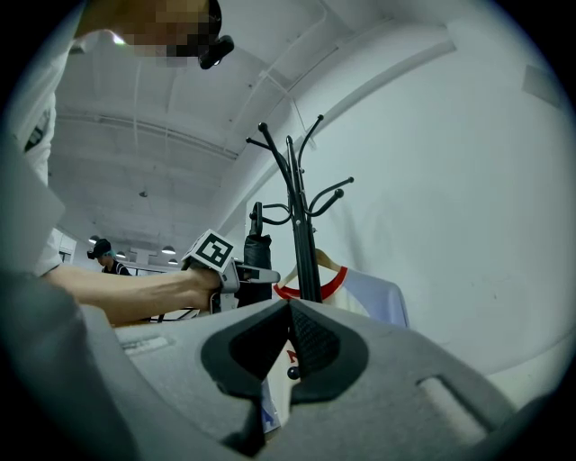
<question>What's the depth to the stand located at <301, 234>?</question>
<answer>Approximately 35.3 cm.</answer>
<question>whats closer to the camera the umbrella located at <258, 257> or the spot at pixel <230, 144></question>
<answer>The umbrella located at <258, 257> is the nearer one.</answer>
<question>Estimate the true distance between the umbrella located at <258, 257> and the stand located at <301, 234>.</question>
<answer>My estimate is 12.3 cm.</answer>
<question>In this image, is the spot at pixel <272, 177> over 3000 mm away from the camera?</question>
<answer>No.</answer>
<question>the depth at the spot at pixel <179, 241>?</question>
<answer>It's 501.0 cm away.</answer>
